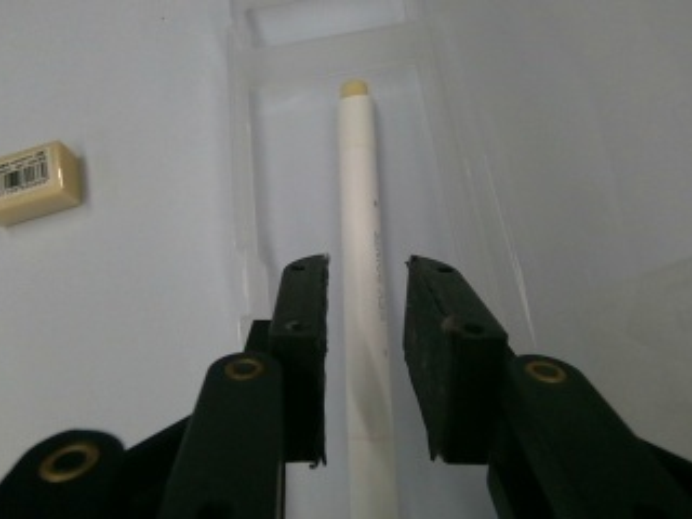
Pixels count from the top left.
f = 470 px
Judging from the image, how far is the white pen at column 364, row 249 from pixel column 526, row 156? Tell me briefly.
About 6.6 centimetres, straight-line.
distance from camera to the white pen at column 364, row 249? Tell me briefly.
Maybe 15.5 centimetres.
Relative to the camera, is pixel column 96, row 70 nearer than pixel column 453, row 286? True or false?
false
